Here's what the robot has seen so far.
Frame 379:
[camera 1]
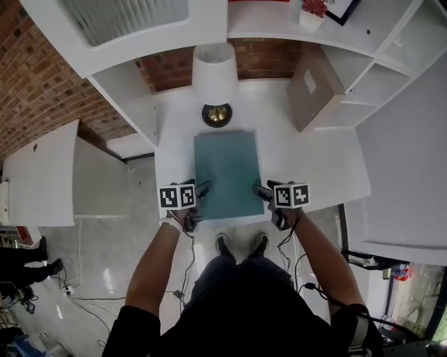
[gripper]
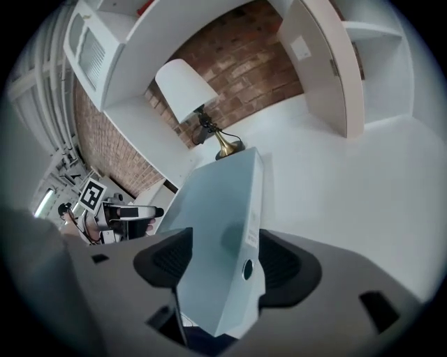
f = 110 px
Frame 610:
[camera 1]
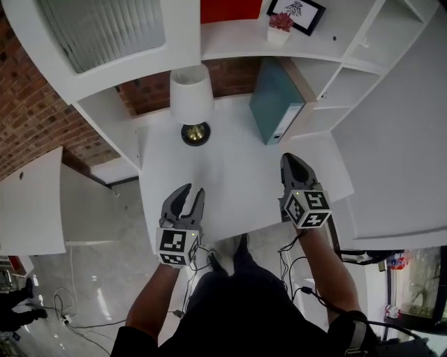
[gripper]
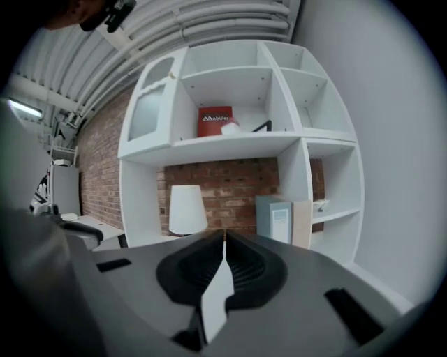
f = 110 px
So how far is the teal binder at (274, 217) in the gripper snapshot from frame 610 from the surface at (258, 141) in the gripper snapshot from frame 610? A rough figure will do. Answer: 23 centimetres
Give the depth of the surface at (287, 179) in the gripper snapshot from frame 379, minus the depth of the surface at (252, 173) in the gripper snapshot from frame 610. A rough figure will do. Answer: -38 centimetres
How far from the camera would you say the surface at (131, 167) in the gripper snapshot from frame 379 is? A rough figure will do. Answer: 106 centimetres
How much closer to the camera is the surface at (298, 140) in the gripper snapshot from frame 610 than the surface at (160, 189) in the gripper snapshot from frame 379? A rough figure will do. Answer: 64 centimetres
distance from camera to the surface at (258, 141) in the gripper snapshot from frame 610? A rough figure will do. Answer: 31 centimetres
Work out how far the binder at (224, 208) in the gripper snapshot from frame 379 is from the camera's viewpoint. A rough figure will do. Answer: 17 centimetres
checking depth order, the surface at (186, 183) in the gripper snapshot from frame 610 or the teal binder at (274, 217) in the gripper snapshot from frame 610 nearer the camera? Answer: the teal binder at (274, 217) in the gripper snapshot from frame 610
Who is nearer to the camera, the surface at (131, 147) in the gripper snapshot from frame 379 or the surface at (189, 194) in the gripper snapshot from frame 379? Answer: the surface at (189, 194) in the gripper snapshot from frame 379
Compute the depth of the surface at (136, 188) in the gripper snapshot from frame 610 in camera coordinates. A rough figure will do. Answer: 43 centimetres
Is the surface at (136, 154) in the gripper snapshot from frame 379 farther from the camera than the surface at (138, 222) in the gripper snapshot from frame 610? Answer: yes
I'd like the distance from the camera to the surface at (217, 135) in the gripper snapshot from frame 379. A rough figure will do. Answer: 37 centimetres
